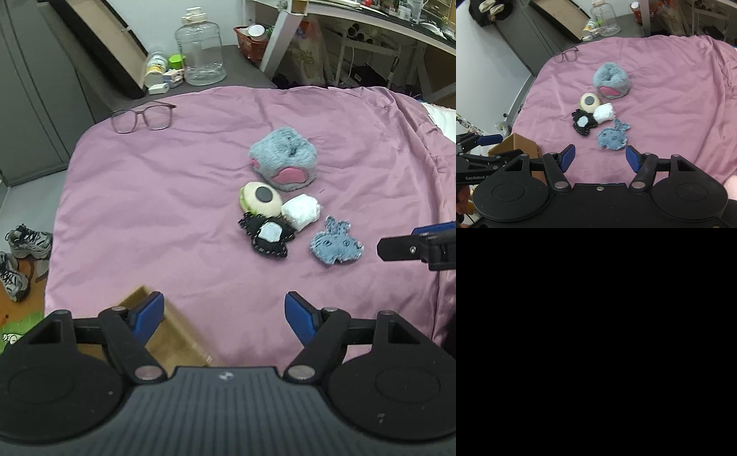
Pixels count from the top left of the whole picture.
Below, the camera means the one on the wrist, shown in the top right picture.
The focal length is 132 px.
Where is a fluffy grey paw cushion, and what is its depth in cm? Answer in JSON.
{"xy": [611, 80], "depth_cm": 29.7}
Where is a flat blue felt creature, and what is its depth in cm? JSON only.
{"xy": [612, 136], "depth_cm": 25.2}
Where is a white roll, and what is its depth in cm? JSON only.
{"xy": [604, 114], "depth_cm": 28.6}
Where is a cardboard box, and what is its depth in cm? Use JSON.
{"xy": [516, 145], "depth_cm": 24.6}
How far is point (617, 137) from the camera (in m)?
0.25
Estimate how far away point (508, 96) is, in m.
1.20
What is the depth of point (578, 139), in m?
0.30
